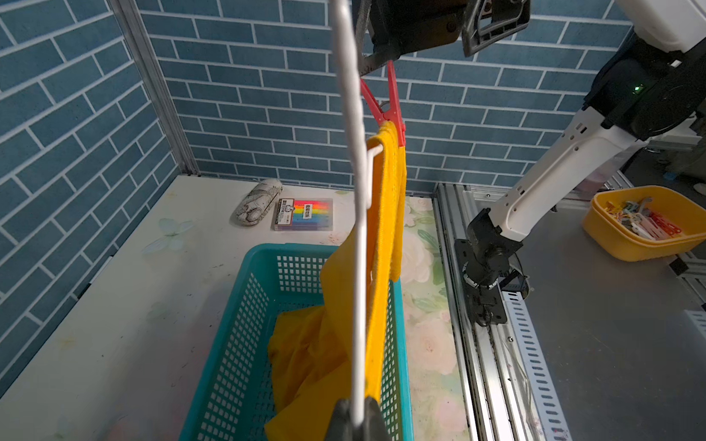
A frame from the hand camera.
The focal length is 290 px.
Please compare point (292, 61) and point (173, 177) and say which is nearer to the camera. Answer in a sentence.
Point (292, 61) is closer to the camera.
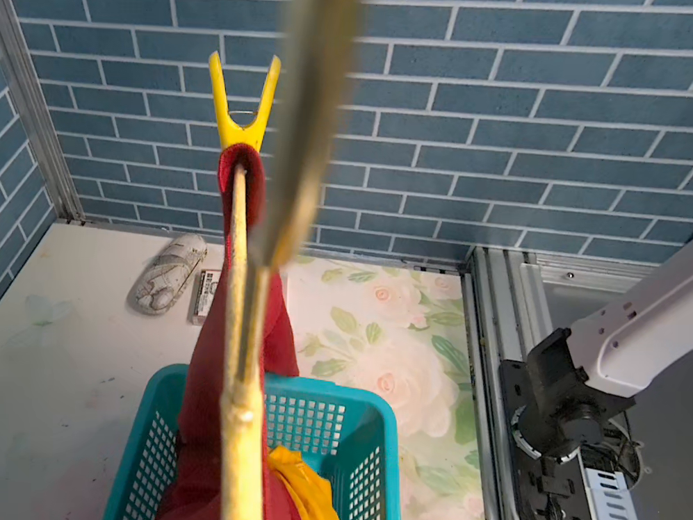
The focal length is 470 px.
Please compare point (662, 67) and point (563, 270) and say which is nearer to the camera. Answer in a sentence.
Point (662, 67) is closer to the camera.
